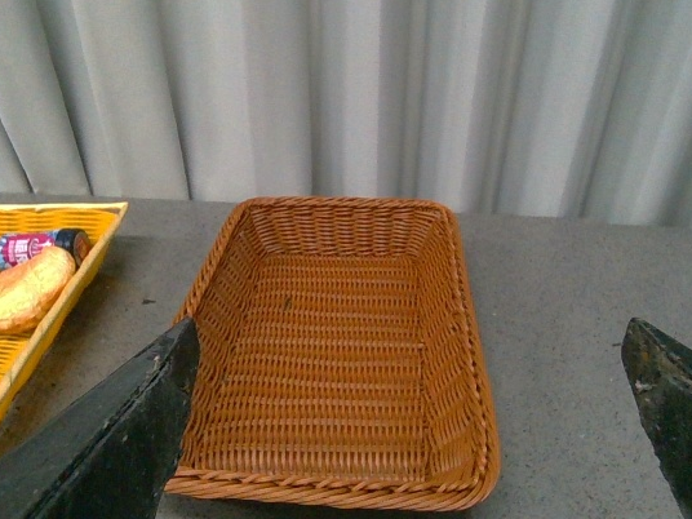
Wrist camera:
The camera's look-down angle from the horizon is 35°.
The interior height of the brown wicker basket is 53 mm.
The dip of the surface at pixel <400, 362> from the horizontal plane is 1°.
